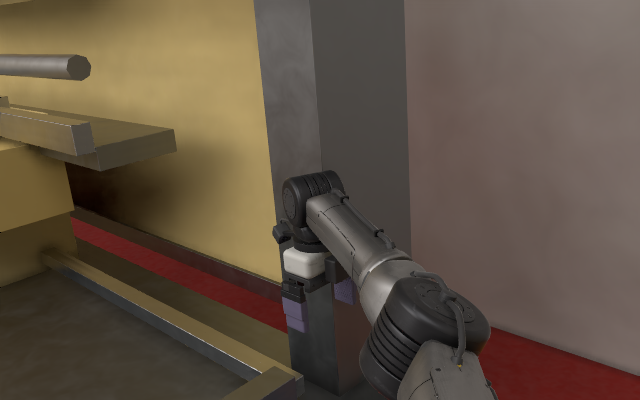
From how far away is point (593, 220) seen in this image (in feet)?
7.60

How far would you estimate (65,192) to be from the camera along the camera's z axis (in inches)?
56.54

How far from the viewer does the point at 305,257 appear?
83.7cm

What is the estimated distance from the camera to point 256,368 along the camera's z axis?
1.03 metres

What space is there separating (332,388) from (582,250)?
1.68 metres

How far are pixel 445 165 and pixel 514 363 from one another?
89.4 cm

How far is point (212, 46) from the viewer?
131.7cm

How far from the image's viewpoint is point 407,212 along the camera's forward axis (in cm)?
109.0

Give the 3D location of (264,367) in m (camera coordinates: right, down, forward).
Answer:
(-0.095, 0.287, 1.032)

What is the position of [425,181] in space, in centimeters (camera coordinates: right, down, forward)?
(49.3, -8.6, 282.0)

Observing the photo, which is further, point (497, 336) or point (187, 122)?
point (497, 336)

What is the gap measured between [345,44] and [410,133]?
194.4 cm

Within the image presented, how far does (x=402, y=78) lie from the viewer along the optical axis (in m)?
1.01

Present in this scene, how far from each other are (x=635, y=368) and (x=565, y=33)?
1322 millimetres

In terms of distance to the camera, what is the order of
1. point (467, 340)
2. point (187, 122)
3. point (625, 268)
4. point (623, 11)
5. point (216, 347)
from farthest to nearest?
1. point (625, 268)
2. point (623, 11)
3. point (187, 122)
4. point (216, 347)
5. point (467, 340)

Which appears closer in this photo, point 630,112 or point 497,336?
point 630,112

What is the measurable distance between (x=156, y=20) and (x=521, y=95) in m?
1.51

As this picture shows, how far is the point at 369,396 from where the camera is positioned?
1.03m

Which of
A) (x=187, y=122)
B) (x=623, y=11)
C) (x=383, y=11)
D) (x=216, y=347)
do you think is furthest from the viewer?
(x=623, y=11)

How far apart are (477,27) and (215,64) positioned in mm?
1452

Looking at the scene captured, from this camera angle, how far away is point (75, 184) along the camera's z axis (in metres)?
2.04

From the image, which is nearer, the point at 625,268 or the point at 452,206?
the point at 625,268

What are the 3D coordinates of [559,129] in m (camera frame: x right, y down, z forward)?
(0.917, -0.270, 2.309)
